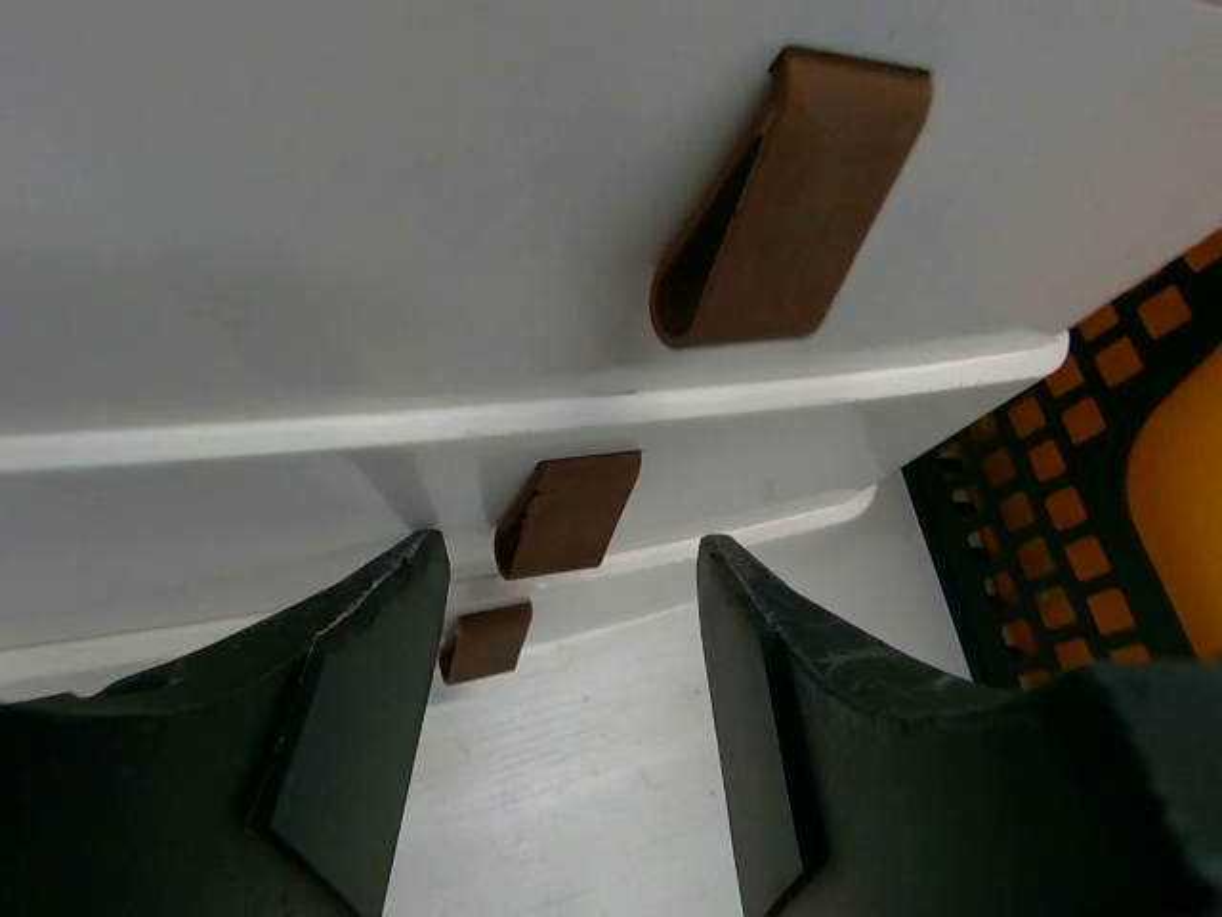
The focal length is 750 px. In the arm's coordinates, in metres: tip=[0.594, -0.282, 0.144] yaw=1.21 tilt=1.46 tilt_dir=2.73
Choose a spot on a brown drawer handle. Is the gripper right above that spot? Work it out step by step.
Brown drawer handle: at (571, 511)
Spot straight below the gripper: (569, 550)
Error right in the picture: about -0.003 m
Error up in the picture: about 0.004 m
Picture right, in the arm's axes = (cos(yaw), sin(yaw)) = (cos(1.21), sin(1.21)) = (0.353, 0.936)
Picture up, in the arm's axes = (-sin(yaw), cos(yaw)) = (-0.936, 0.353)
Move = error right * picture right + error up * picture up = -0.003 * (0.353, 0.936) + 0.004 * (-0.936, 0.353) = (-0.005, -0.001) m
New position = tip + move = (0.594, -0.282) + (-0.005, -0.001) = (0.589, -0.283) m
Length of the move = sqrt((-0.005)^2 + (-0.001)^2) = 0.005 m
Lined up (within 0.02 m)? 0.005 < 0.02, so yes
